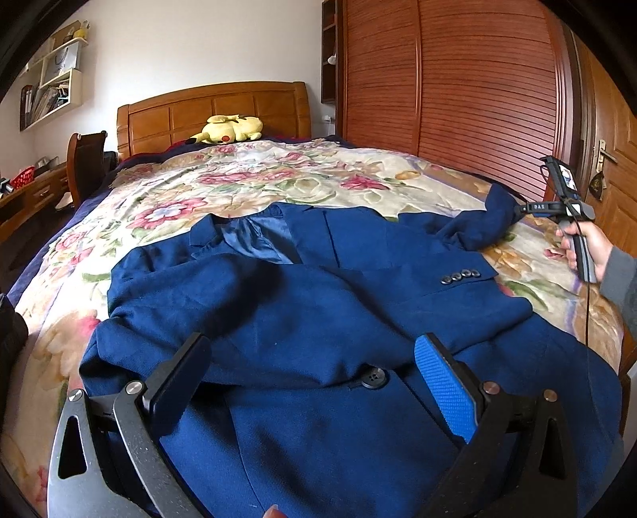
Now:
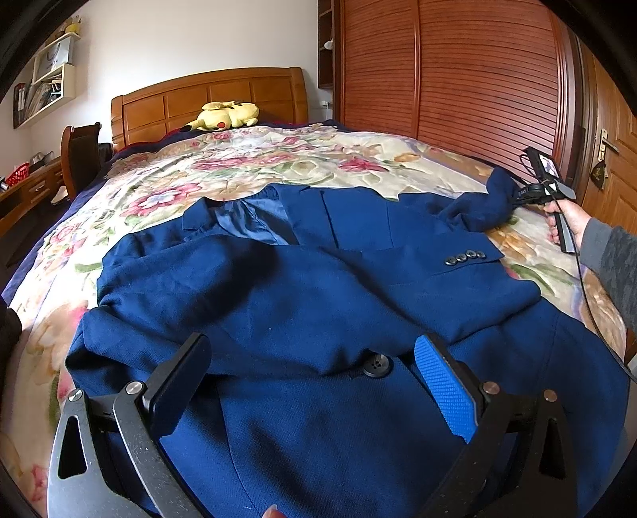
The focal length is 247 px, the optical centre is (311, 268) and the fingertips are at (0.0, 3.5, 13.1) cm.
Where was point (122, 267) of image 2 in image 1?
[133, 281]
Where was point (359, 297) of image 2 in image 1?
[358, 314]
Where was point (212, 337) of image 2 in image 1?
[219, 348]
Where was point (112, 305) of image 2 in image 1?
[124, 317]
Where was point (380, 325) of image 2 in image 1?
[377, 340]
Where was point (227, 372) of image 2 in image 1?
[235, 383]
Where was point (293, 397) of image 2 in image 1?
[296, 406]
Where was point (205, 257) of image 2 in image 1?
[213, 275]
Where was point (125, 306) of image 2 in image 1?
[137, 318]
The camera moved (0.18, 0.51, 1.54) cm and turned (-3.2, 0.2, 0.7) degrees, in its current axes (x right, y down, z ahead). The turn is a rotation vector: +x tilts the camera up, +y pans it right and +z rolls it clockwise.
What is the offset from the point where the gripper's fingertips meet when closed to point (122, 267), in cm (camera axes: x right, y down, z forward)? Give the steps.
In image 1: (133, 281)
Lens distortion: too large to triangulate
Estimated depth ≈ 19.9 cm
Right of the camera ≈ -19.5 cm
Down from the camera ≈ -0.1 cm
From the fingertips = (right, down, depth) - fingertips = (-19.5, -0.1, 19.9) - (0.0, 3.5, 13.1) = (-19.5, -3.6, 6.8) cm
Is that point where the fingertips would close? no
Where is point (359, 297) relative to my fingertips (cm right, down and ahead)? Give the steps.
In image 1: (358, 314)
Lens distortion: small
Corrected for the turn = (358, 314) rotated by (3.2, -0.2, -0.7) degrees = (357, 299)
Parallax in x = 357 - 359 = -2 px, too small to triangulate
Estimated depth ≈ 18.1 cm
Right of the camera = (x - centre x) · depth / focal length = (359 - 311) · 18.1 / 247 = 3.5 cm
Down from the camera = (y - centre y) · depth / focal length = (297 - 268) · 18.1 / 247 = 2.1 cm
From the fingertips = (right, down, depth) - fingertips = (3.5, 2.1, 18.1) - (0.0, 3.5, 13.1) = (3.5, -1.4, 5.0) cm
Is that point where the fingertips would close? no
